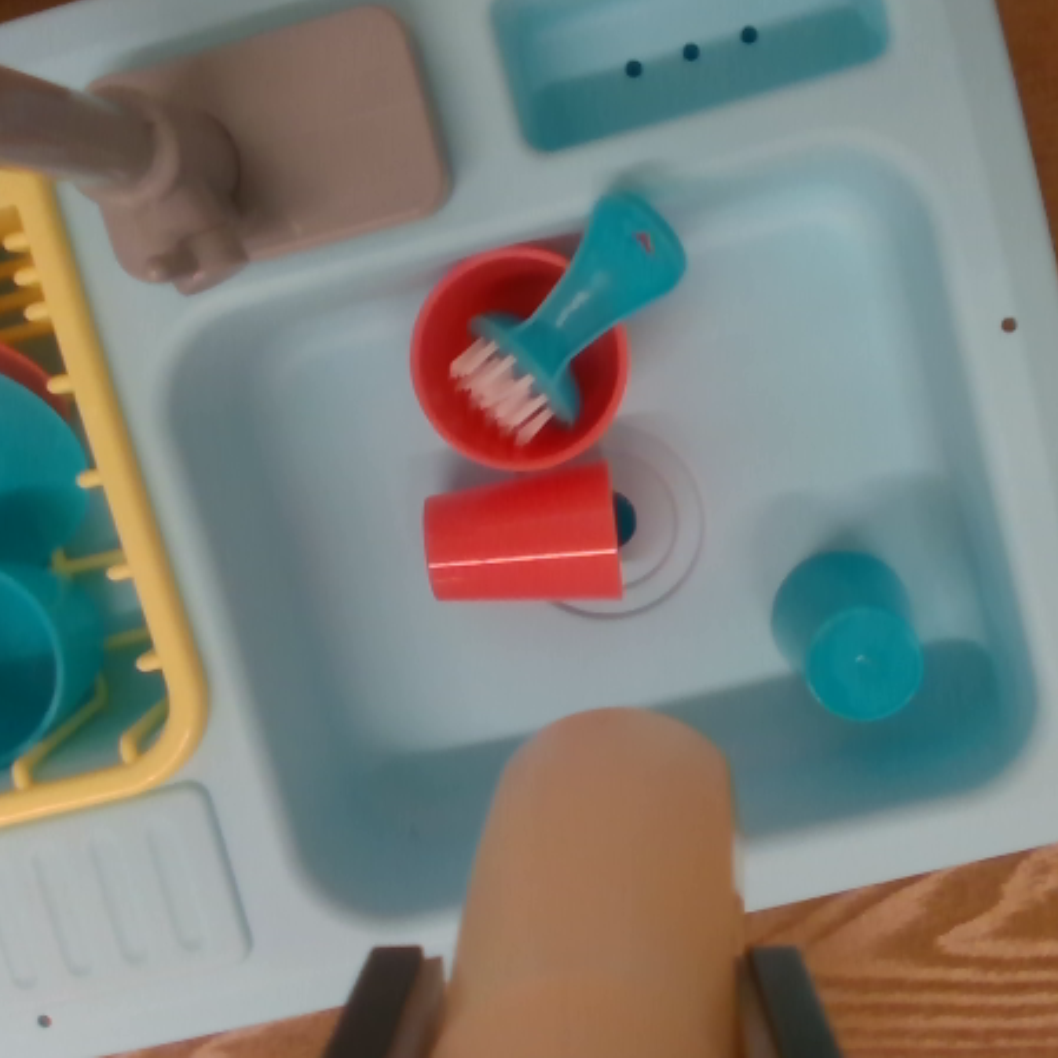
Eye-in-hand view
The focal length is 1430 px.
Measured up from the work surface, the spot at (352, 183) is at 5 in.
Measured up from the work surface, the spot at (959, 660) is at 2 in.
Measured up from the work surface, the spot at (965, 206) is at 4 in.
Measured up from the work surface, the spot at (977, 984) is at 0 in.
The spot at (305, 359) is 2 in above the work surface.
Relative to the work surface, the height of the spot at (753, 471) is 2 in.
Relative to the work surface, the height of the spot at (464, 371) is 3 in.
